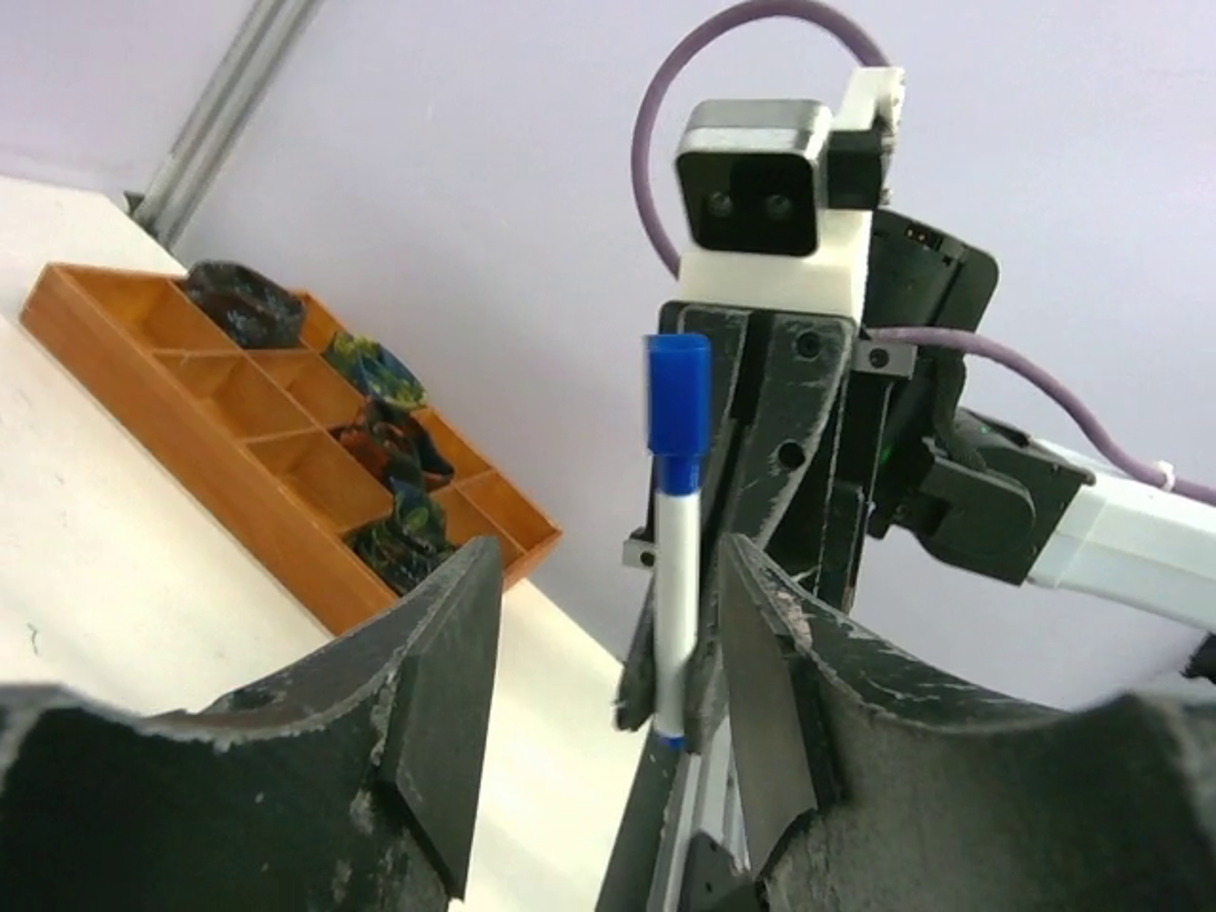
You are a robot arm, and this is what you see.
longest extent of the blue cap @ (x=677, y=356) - 3.6 cm
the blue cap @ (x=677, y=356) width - 1.3 cm
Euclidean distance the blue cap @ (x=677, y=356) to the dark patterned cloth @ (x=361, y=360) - 54.3 cm
